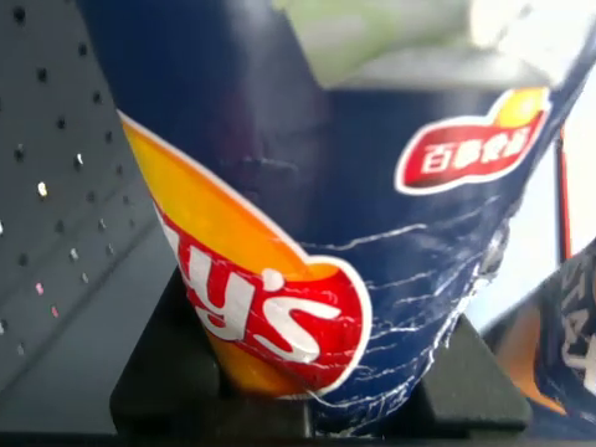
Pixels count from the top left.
From where the picture was taken, the point at x=88, y=410 is about 204 mm away.
Of the point at x=133, y=226 and the point at x=73, y=422, the one farther from the camera is the point at x=133, y=226.
In the real scene, the point at x=133, y=226 and the point at x=88, y=410 are separated by 117 mm, point to point.
The estimated depth of the point at x=9, y=158 from the camera is 158 mm.
The direct distance between the point at x=73, y=422 and the point at x=67, y=409 works out to 8 mm.
